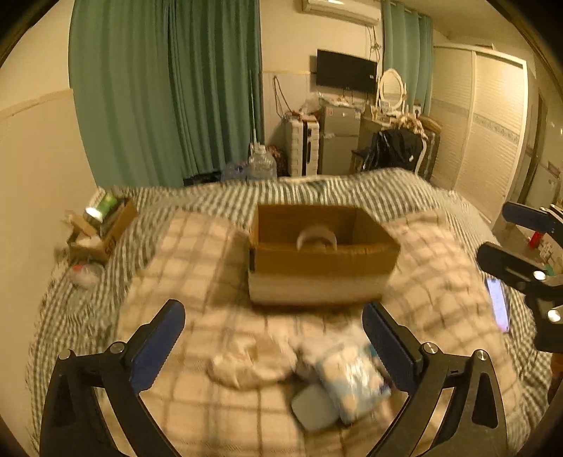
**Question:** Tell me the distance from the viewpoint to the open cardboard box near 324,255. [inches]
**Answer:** Estimated at 10 in.

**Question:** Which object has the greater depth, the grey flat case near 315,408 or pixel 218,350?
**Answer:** Pixel 218,350, it's more distant.

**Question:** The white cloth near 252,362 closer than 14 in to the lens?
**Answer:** yes

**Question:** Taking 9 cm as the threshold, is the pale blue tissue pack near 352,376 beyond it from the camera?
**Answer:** yes

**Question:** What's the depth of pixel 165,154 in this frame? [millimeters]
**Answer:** About 1623 mm.

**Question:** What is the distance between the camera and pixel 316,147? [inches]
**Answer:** Roughly 74 in from the viewpoint.

